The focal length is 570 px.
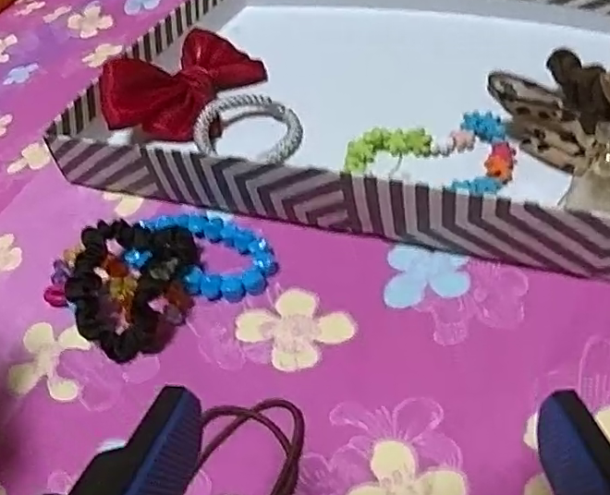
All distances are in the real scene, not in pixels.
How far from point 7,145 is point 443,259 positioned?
320 mm

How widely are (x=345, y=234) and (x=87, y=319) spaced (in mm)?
116

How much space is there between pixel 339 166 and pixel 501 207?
10.1 centimetres

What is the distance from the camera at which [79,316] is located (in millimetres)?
220

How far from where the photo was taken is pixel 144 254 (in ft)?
0.800

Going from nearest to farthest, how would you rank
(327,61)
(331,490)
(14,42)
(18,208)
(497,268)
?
(331,490)
(497,268)
(18,208)
(327,61)
(14,42)

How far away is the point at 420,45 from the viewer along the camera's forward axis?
344 mm

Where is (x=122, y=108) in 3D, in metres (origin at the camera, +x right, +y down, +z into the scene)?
(-0.105, -0.078, 0.305)

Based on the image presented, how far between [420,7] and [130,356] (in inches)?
12.03

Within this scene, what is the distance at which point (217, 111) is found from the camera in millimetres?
308

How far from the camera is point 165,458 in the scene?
0.097m

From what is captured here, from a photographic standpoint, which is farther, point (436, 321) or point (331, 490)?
point (436, 321)

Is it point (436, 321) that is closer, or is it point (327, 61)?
point (436, 321)

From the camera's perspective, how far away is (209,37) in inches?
13.94

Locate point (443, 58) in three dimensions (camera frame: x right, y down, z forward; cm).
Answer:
(8.4, -11.8, 32.9)

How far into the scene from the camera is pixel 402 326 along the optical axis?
0.210m

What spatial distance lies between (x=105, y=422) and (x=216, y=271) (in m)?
0.081

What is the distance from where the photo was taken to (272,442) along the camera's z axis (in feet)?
0.613

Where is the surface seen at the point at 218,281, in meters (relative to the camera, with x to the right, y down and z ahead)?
(-0.036, 0.014, 0.233)

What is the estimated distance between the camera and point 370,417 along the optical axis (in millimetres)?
187

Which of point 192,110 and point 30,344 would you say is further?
point 192,110

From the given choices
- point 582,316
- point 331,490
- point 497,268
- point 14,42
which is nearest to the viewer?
point 331,490

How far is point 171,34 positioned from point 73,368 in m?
0.245
